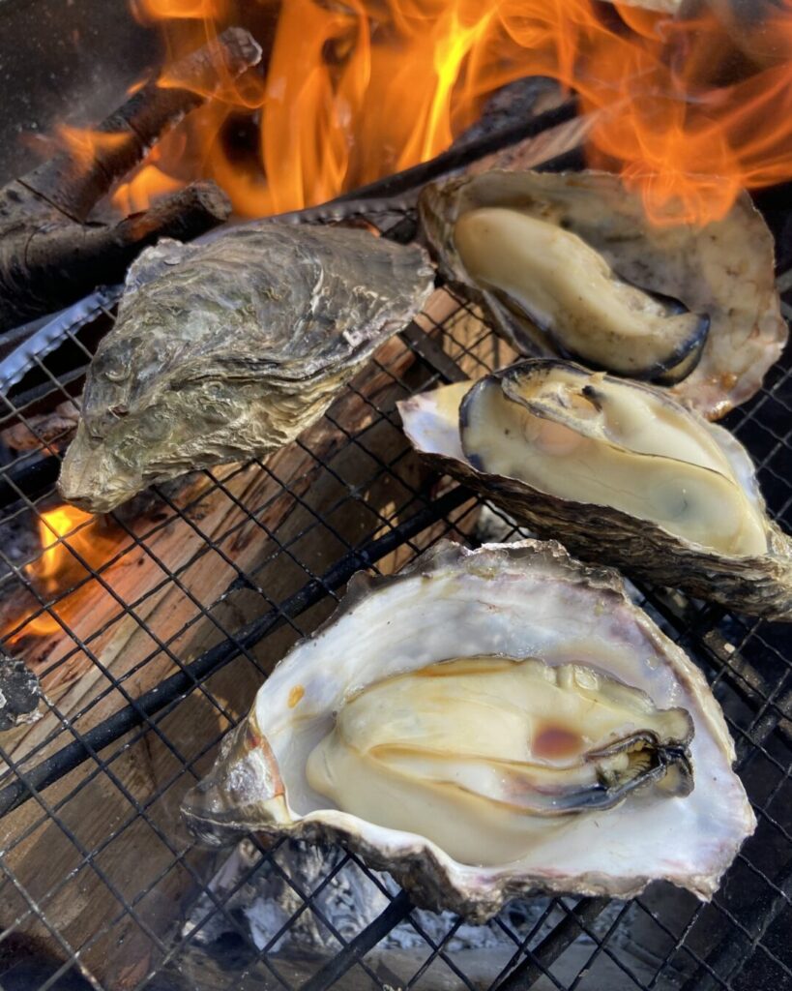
Compare the oyster shell rim @ <423, 852> with the rough gray shell exterior @ <232, 348>: which one is closer to the camera?
oyster shell rim
I need the width of the oyster shell rim @ <423, 852>. Measure in m. Leave out the unit.
0.07
Quick one: is the shucked oyster on half shell @ <487, 738> under 0.1 m wide?
yep
the rough gray shell exterior @ <232, 348> how wide
Measure in m. Leave out the unit.
0.06
how long is the oyster shell rim @ <423, 852>
Measure in m. Leave out the unit.
0.11
At what distance from the camera does the shucked oyster on half shell @ <487, 738> appear? Measure in m. Leave out the unit.
0.28
I'm wondering how far the oyster shell rim @ <423, 852> is from the rough gray shell exterior @ <232, 348>. Measure in m. Leave out the unit.
0.13
